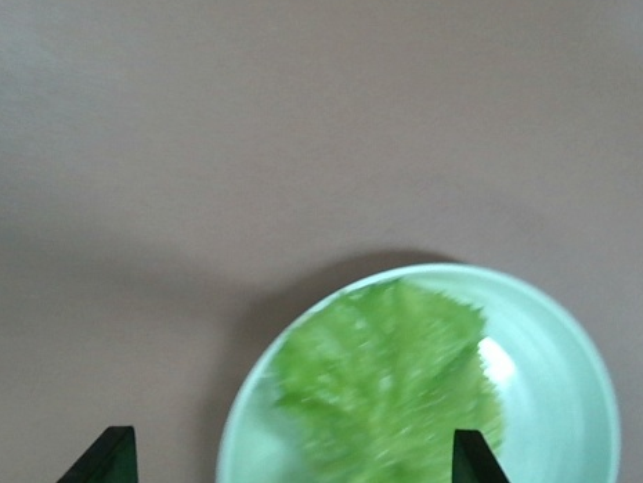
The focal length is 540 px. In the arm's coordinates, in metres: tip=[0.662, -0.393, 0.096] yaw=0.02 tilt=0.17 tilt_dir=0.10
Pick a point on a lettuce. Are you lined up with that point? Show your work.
Lettuce: at (387, 384)
Going straight down, the gripper lands at: (275, 383)
Gap right in the picture ~ 0.052 m
Gap up in the picture ~ -0.005 m
Picture right, in the arm's axes = (cos(yaw), sin(yaw)) = (cos(0.02), sin(0.02)) = (1.000, 0.020)
Picture up, in the arm's axes = (-sin(yaw), cos(yaw)) = (-0.020, 1.000)
Move = gap right * picture right + gap up * picture up = 0.052 * (1.000, 0.020) + (-0.005) * (-0.020, 1.000) = (0.052, -0.004) m
New position = tip + move = (0.662, -0.393) + (0.052, -0.004) = (0.714, -0.397) m
Length of the move = sqrt(0.052**2 + (-0.004)**2) = 0.052 m
Lined up (within 0.02 m)? 0.052 >= 0.02, so no
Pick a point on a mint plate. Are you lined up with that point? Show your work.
Mint plate: at (578, 395)
Going straight down, the gripper lands at: (275, 383)
Gap right in the picture ~ 0.151 m
Gap up in the picture ~ -0.017 m
Picture right, in the arm's axes = (cos(yaw), sin(yaw)) = (cos(0.02), sin(0.02)) = (1.000, 0.020)
Picture up, in the arm's axes = (-sin(yaw), cos(yaw)) = (-0.020, 1.000)
Move = gap right * picture right + gap up * picture up = 0.151 * (1.000, 0.020) + (-0.017) * (-0.020, 1.000) = (0.151, -0.014) m
New position = tip + move = (0.662, -0.393) + (0.151, -0.014) = (0.813, -0.407) m
Length of the move = sqrt(0.151**2 + (-0.014)**2) = 0.152 m
Lined up (within 0.02 m)? 0.152 >= 0.02, so no
